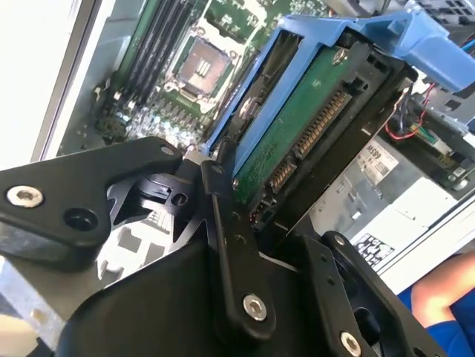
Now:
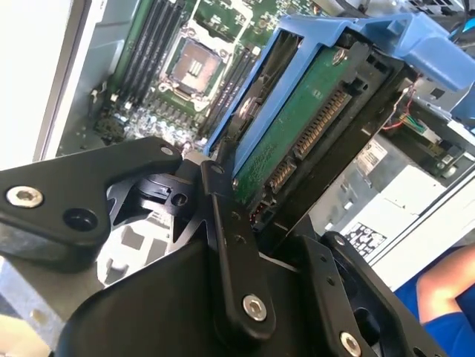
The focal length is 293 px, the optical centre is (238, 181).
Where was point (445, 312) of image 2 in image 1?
[439, 321]
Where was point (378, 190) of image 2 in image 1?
[389, 201]
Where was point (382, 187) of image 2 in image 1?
[393, 199]
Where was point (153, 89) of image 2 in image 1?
[158, 88]
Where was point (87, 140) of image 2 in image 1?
[88, 139]
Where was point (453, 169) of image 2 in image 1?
[465, 182]
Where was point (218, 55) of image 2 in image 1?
[227, 56]
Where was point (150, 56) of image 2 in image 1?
[156, 54]
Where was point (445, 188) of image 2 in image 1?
[457, 201]
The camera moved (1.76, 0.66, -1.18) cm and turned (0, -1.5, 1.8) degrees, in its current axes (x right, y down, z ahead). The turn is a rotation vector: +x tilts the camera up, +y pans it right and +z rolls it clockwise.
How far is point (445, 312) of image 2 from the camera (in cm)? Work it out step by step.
Match in image 1: (439, 321)
Lens distortion: small
Without the rotation = (439, 321) rotated by (0, 1.5, -1.8) degrees = (455, 317)
Parallax in x = 455 - 445 = 10 px
Pixels from centre = 455 - 238 = 217 px
Depth = (focal length · move right - pixels from centre · move ahead) / parallax = (293 · 1.76 - 217 · (-1.18)) / 10 = (515.68 - (-256.06)) / 10 = 771.74 / 10 = 77.2 cm
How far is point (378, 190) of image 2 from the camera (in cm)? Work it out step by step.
Match in image 1: (389, 201)
Lens distortion: small
Without the rotation = (389, 201) rotated by (0, 1.5, -1.8) degrees = (399, 196)
Parallax in x = 399 - 378 = 21 px
Pixels from centre = 399 - 238 = 161 px
Depth = (focal length · move right - pixels from centre · move ahead) / parallax = (293 · 1.76 - 161 · (-1.18)) / 21 = (515.68 - (-189.98)) / 21 = 705.66 / 21 = 33.6 cm
